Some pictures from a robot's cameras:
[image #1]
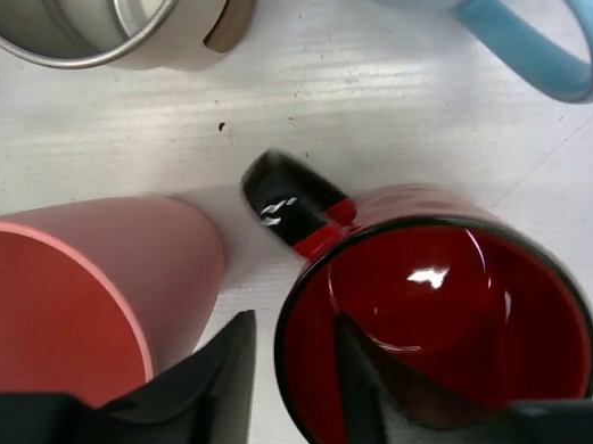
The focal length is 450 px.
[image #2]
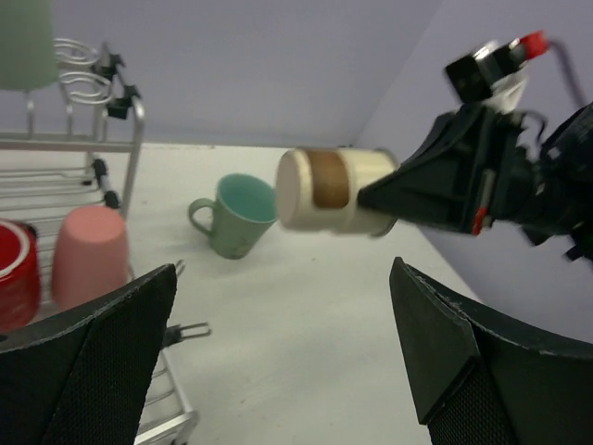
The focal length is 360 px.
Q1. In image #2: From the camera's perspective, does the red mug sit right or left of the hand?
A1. left

